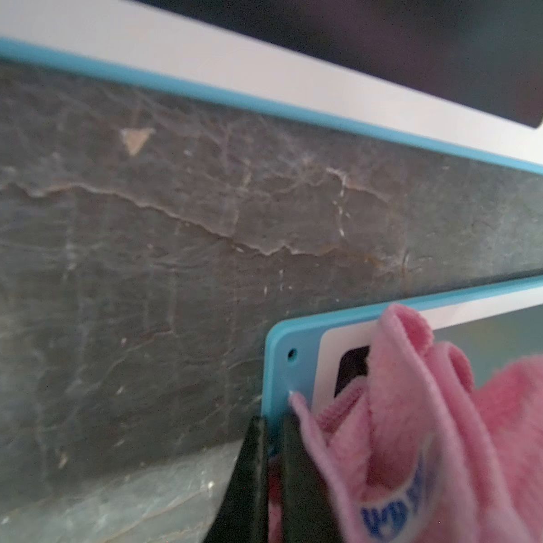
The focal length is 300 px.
Work out how much the end effector should move sideways and vertically to point at the tablet located at (482, 80). I need it in cm.
right 5.8 centimeters / up 9.3 centimeters

What forward advance puts the fingertips level with the tablet located at (482, 80) in cm?
approximately 3.4 centimeters

